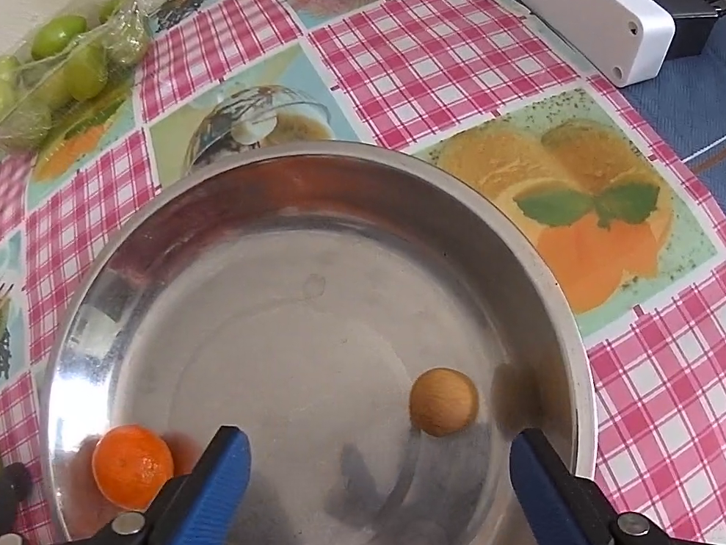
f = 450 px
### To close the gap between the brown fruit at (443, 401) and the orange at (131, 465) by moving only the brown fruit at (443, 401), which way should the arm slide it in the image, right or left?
left

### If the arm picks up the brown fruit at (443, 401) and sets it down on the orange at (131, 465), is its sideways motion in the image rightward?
no

